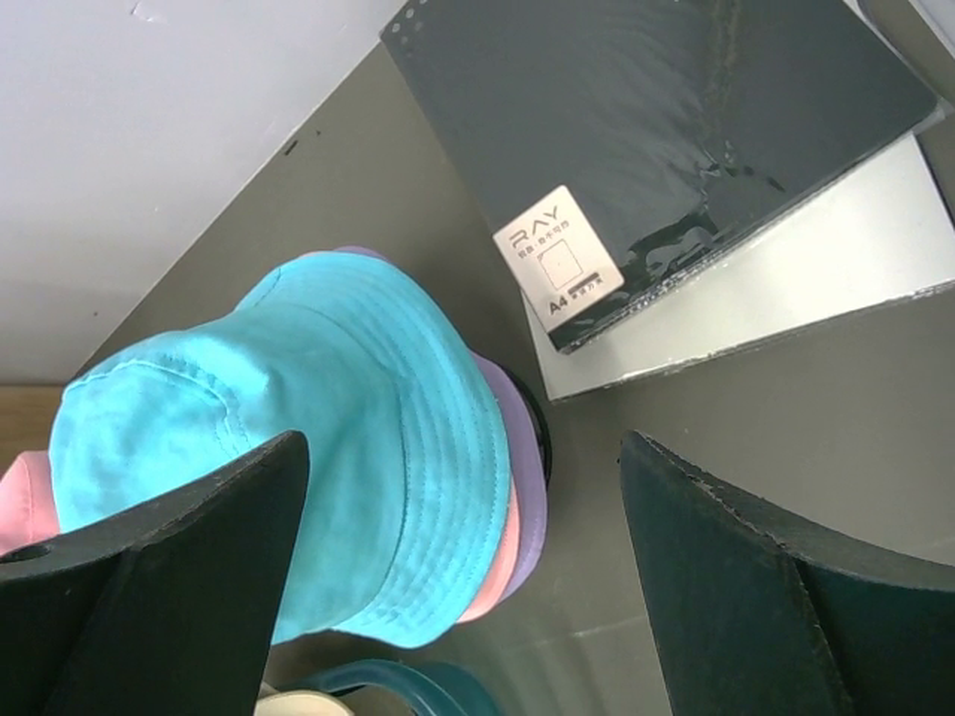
Seen from the camera, is the motion left or right when the hand shifts sideways from where the teal hat is to where the black folder is?
Options: left | right
Answer:
right
Facing the camera, which way do I nudge the teal hat so it gets nearer the black folder, my right or left?
Options: left | right
Answer:
left
